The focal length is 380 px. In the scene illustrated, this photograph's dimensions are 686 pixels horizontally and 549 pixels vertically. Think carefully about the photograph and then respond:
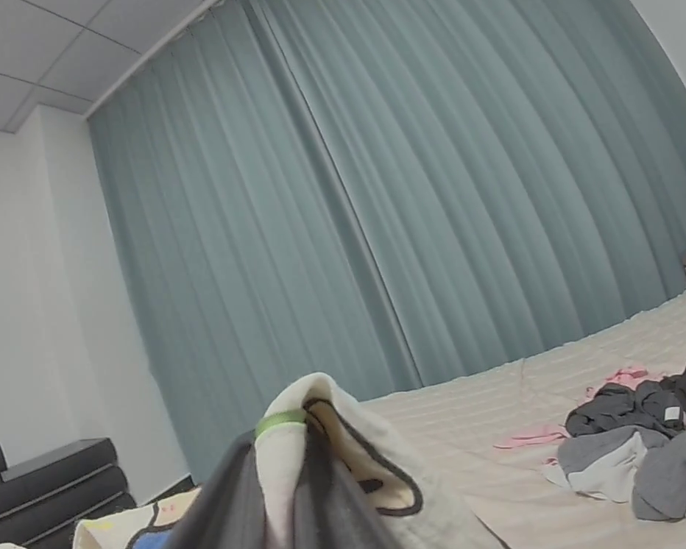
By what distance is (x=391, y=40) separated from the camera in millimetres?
1712

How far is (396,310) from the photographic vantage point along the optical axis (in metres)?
1.822

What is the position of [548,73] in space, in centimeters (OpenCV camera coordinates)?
(96.2, -86.5, 151.2)

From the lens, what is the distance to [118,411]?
2019 millimetres

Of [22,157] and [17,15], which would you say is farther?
[22,157]

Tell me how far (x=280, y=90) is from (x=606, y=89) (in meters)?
1.616

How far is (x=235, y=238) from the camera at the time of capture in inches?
81.53

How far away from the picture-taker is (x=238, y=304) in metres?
2.099

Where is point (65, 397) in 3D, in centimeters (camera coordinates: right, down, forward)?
(-176.0, 86.0, 203.0)

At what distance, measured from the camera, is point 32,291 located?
6.694 feet

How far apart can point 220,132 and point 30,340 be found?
182.6 centimetres

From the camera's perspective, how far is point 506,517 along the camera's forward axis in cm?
61.9

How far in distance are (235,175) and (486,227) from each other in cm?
134.5

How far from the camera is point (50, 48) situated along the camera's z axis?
1.681 m

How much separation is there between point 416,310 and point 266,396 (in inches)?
38.23

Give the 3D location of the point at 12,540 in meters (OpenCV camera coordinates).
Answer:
(-1.428, 1.300, 1.145)

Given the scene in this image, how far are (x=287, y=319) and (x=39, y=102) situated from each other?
241.2cm

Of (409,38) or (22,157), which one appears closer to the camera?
(409,38)

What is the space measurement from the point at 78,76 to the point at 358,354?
2.611 metres

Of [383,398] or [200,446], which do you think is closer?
[383,398]

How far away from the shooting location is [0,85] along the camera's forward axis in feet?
5.558
